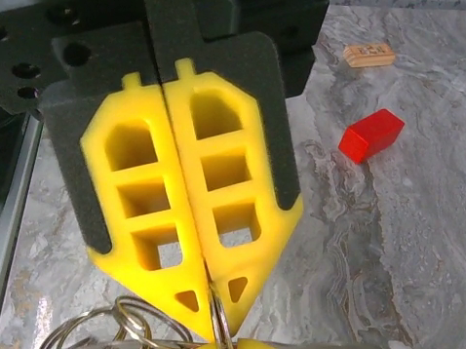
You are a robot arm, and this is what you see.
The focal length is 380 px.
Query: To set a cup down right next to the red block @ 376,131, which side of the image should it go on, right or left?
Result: Right.
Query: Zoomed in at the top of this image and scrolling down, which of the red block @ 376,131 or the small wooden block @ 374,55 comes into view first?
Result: The small wooden block.
